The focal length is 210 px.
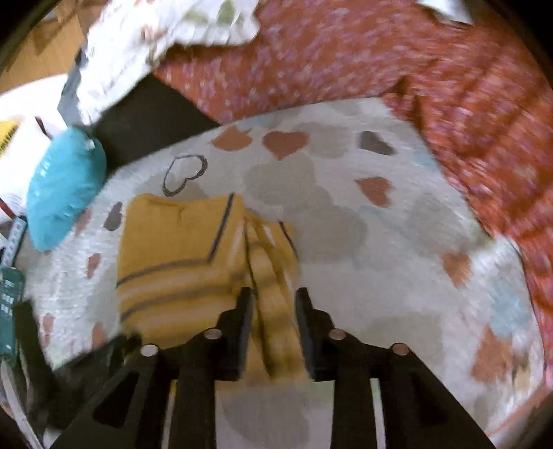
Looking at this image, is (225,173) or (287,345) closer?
(287,345)

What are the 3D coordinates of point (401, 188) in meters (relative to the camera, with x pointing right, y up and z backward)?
(0.205, 0.079, -0.290)

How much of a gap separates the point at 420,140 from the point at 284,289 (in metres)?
0.407

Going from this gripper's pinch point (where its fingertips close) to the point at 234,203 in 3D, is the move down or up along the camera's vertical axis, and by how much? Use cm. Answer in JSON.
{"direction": "up", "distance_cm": 7.8}

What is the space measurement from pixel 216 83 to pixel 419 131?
46.2 cm

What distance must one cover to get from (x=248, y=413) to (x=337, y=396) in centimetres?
20.0

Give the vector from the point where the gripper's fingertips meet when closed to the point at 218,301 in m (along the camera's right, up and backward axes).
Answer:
(-0.053, -0.024, -0.063)

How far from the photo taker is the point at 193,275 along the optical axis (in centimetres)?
21.1

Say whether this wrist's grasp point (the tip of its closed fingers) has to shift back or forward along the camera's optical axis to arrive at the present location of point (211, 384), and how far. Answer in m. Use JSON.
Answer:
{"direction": "back", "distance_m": 0.076}

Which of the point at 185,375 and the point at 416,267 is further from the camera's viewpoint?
the point at 416,267

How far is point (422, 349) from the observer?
0.573ft

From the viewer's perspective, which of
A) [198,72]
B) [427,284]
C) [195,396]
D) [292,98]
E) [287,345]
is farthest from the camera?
[292,98]

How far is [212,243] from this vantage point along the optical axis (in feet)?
0.753

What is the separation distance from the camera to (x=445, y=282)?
206mm

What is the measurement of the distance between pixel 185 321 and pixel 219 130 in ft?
1.444

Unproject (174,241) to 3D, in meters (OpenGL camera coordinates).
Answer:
(-0.117, -0.005, -0.234)

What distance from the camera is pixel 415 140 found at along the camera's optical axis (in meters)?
0.335

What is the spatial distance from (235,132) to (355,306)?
0.420 metres

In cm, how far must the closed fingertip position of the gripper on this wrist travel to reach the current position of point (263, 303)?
7.6

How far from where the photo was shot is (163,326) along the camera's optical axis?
0.179 meters

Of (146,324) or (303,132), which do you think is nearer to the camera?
(146,324)

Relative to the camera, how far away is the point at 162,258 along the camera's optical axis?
225 mm

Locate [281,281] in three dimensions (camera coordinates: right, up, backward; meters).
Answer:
(0.009, -0.047, -0.228)

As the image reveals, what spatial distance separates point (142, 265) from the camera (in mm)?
222

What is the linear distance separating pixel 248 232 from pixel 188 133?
0.401 metres

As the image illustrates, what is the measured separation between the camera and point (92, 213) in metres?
0.413

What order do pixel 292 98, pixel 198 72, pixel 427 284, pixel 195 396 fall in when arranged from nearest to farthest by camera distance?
pixel 195 396
pixel 427 284
pixel 198 72
pixel 292 98
